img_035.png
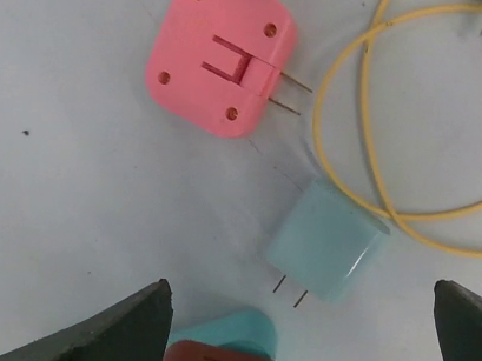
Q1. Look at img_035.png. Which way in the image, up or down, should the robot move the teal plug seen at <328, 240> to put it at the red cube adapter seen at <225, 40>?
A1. Up

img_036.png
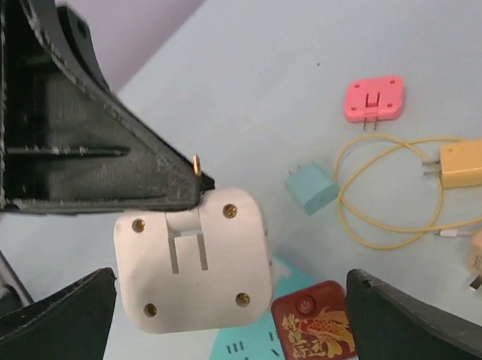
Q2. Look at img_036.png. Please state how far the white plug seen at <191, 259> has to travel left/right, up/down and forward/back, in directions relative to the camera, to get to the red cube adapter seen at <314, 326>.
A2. Right: 0.076 metres; down: 0.056 metres; forward: 0.121 metres

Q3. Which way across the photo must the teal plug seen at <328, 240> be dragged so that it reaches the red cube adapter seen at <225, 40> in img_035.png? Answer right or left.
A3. Left

